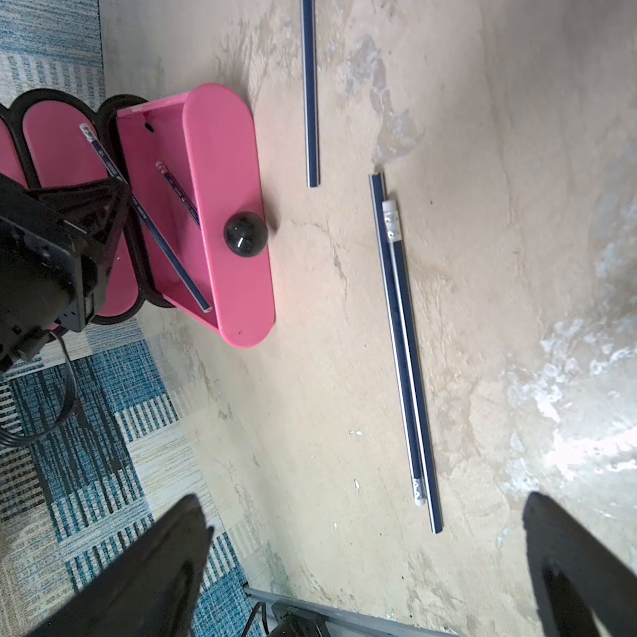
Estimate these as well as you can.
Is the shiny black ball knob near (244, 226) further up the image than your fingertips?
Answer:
Yes.
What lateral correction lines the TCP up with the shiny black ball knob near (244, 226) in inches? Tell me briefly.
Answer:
About 3.4 inches to the left.
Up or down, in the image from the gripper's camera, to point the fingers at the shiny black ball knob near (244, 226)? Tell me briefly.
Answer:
Up, in the image.
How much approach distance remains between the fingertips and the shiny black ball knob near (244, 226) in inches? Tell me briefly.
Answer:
7.4 inches in the pointing direction.
